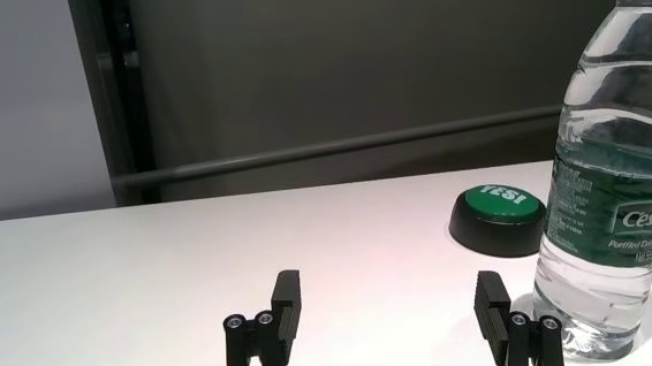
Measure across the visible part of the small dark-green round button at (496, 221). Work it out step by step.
Real size: about 6.6 cm
Opposite edges: (489, 255), (505, 185)
Size in pixels = sqrt((505 - 489)^2 + (255 - 185)^2) = 72 px
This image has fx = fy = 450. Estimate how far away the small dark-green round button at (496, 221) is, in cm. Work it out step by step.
Distance from the camera = focal length * real size / size in pixels = 450 * 6.6 / 72 = 41.2 cm
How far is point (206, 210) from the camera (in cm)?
47.6
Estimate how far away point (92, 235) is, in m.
0.432
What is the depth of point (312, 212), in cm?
46.8
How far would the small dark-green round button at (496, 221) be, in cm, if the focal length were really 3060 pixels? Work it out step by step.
Distance from the camera = focal length * real size / size in pixels = 3060 * 6.6 / 72 = 280.5 cm
